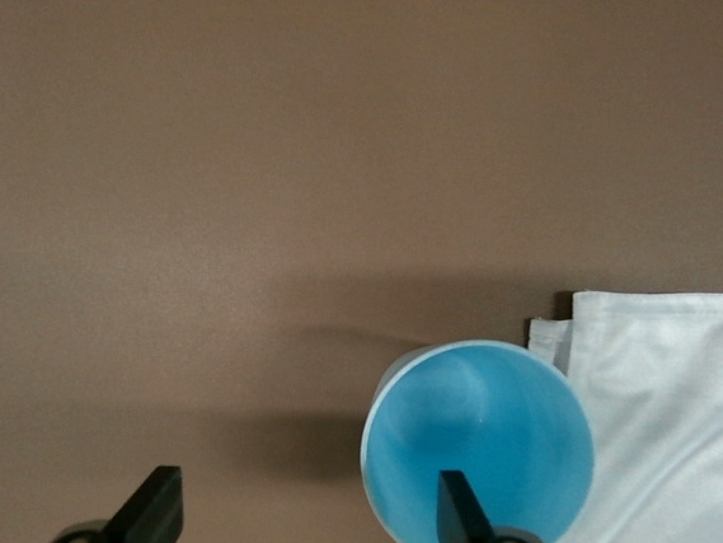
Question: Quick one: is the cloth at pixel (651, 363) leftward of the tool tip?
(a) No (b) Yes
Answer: (a)

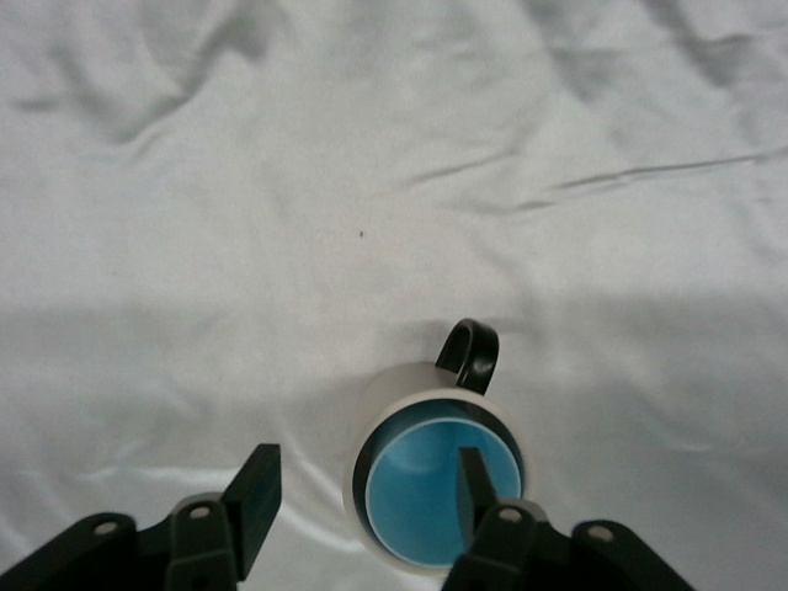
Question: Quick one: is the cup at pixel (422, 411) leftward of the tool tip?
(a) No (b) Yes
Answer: (a)

